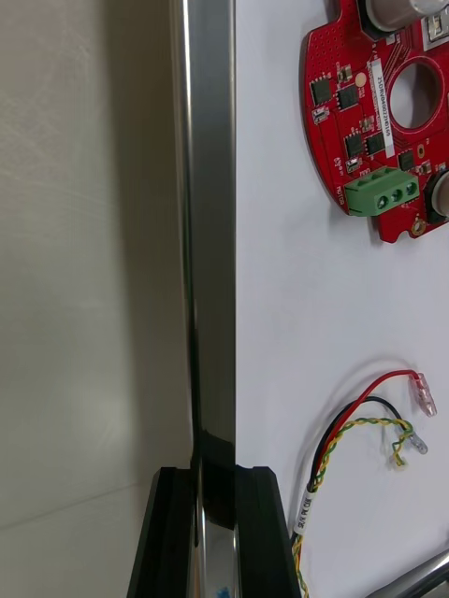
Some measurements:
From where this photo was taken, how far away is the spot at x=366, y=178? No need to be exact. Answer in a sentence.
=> From the viewpoint of this photo, the spot at x=366, y=178 is 13 cm away.
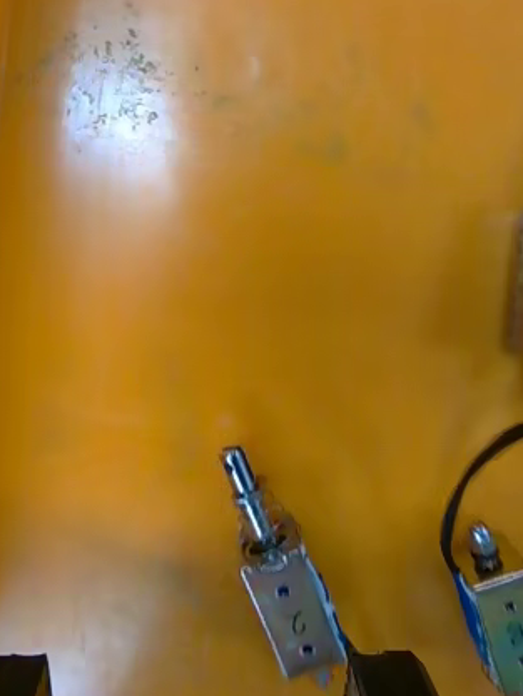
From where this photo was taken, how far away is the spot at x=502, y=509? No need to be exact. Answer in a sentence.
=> From the viewpoint of this photo, the spot at x=502, y=509 is 15 cm away.
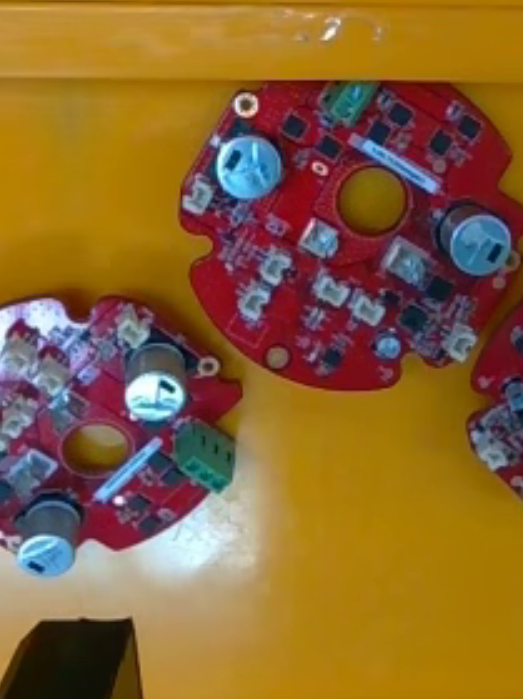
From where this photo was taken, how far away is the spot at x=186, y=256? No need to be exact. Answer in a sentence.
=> From the viewpoint of this photo, the spot at x=186, y=256 is 28 cm away.
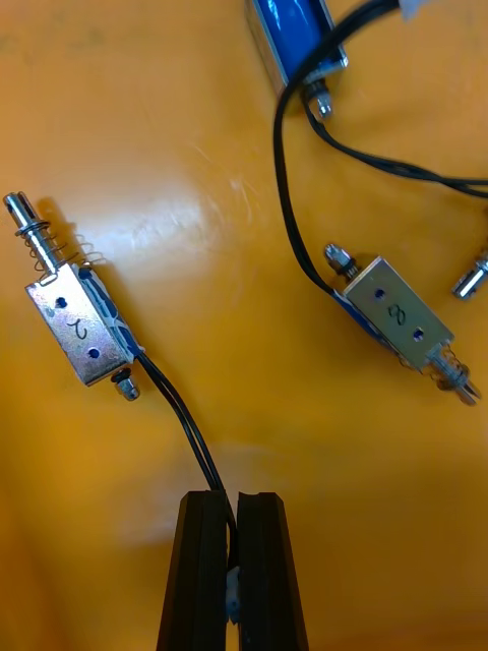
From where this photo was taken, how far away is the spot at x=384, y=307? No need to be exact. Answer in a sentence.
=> From the viewpoint of this photo, the spot at x=384, y=307 is 10 cm away.
